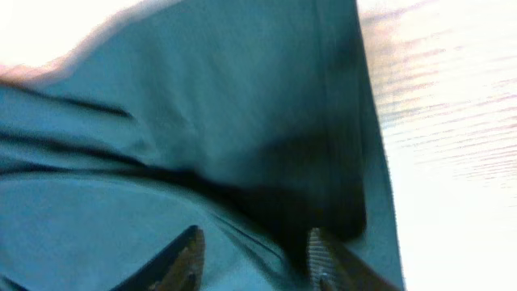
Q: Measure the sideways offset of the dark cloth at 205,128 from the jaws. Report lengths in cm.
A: left by 3.3cm
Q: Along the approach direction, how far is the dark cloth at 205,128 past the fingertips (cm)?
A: 8.7cm
